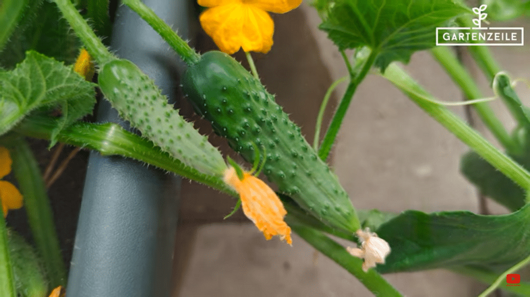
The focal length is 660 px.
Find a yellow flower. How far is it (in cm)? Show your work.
Pixel: (260, 204)
Endpoints: (229, 167), (292, 245)
Apparent span = √((292 - 229)² + (245 - 167)²) = 100 px
True span ≈ 4.2 cm
Depth = focal length × true span / apparent span = 660 × 4.2 / 100 = 27.7 cm
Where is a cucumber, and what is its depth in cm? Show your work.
Pixel: (266, 132)
Endpoints: (196, 64), (355, 229)
Apparent span = √((355 - 196)² + (229 - 64)²) = 229 px
True span ≈ 10.5 cm
Depth = focal length × true span / apparent span = 660 × 10.5 / 229 = 30.3 cm
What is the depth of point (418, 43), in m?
0.334
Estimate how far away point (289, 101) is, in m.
0.431
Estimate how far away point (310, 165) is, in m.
0.306
